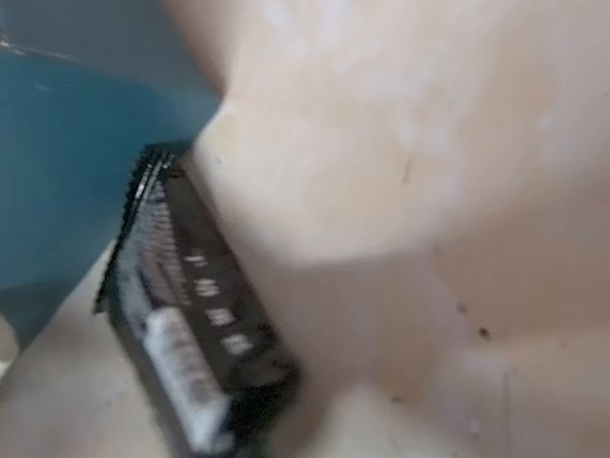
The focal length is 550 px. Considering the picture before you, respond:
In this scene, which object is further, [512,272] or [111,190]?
[111,190]

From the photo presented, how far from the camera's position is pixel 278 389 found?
0.404 ft

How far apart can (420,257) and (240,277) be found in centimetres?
4.3

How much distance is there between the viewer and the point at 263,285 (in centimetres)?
13.8

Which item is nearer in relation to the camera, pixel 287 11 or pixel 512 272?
pixel 512 272

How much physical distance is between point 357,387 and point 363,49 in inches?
2.70

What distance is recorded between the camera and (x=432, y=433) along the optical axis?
0.381 ft

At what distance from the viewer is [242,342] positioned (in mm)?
122

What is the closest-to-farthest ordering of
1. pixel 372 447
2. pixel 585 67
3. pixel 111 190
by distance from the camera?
pixel 585 67, pixel 372 447, pixel 111 190

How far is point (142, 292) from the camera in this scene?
0.128 m

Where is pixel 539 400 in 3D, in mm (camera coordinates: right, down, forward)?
(40, 28, 106)

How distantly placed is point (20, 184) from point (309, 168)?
0.226 feet

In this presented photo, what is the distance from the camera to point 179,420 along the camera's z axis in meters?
0.117

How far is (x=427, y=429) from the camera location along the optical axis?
0.117 meters

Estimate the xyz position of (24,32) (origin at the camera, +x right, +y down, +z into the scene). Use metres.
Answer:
(-0.052, -0.034, 0.095)

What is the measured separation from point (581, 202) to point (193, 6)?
0.105 meters

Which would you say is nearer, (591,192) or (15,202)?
(591,192)

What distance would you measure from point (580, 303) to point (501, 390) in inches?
0.80

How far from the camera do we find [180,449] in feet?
0.388

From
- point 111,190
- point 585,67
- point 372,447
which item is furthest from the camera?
point 111,190

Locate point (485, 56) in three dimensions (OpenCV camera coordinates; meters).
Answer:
(0.033, -0.030, 0.109)

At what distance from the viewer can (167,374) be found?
0.388 feet

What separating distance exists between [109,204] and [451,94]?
94mm
